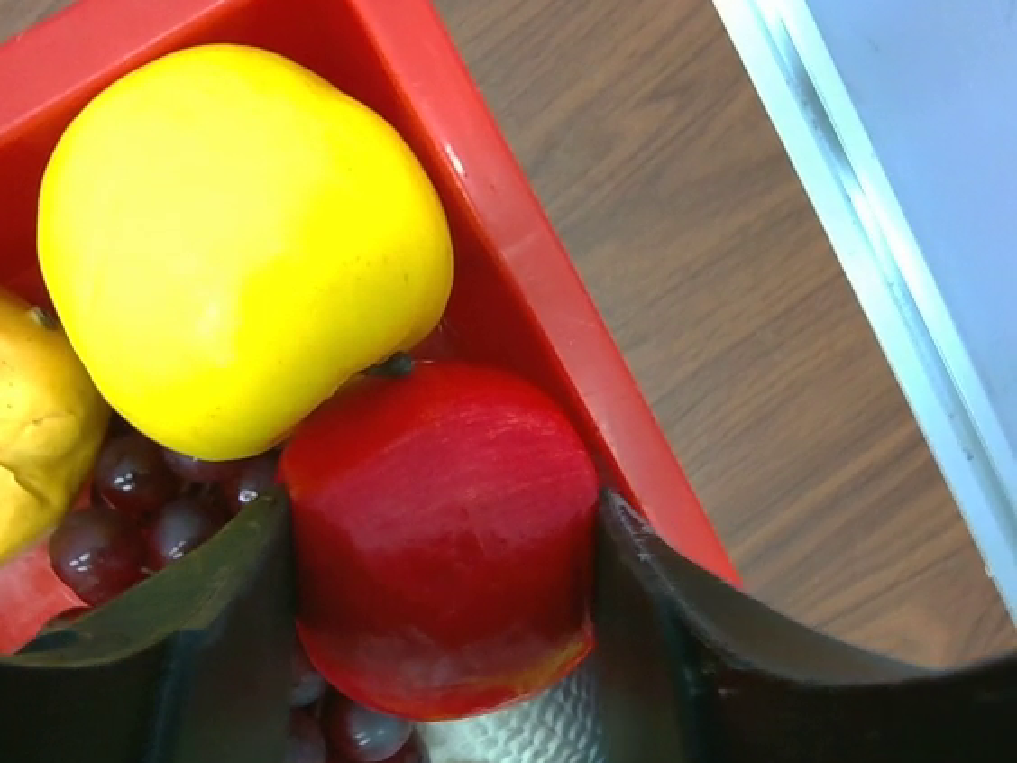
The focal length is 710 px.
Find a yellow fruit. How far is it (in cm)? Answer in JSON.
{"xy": [233, 239], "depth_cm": 11.5}
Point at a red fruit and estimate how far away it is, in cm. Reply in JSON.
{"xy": [440, 558], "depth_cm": 12.8}
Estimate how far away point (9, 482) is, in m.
0.152
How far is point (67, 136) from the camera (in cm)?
12.2
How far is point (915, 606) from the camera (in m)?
0.263
